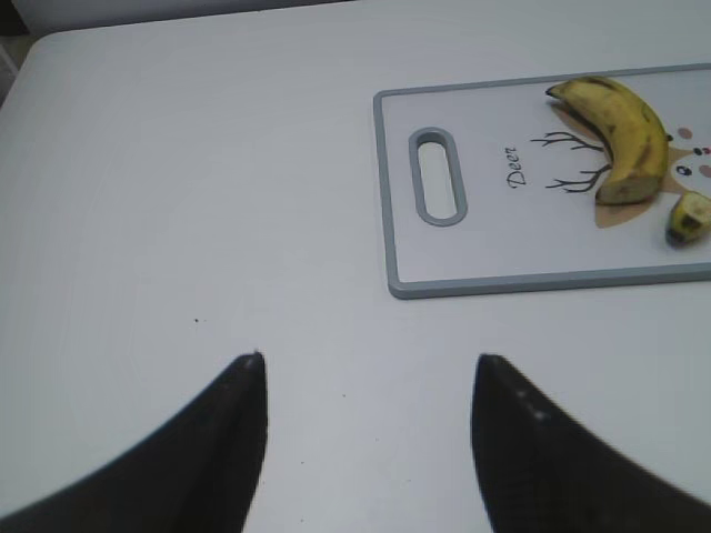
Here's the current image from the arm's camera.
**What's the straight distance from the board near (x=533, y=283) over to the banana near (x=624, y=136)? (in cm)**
About 14.1 cm

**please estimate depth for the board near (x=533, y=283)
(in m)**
About 0.379 m

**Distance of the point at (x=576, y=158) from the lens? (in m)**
About 0.443 m

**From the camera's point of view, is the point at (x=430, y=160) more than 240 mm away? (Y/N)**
Y

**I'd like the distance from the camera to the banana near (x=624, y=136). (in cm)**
About 41.7 cm

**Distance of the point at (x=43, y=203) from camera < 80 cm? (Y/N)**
Y

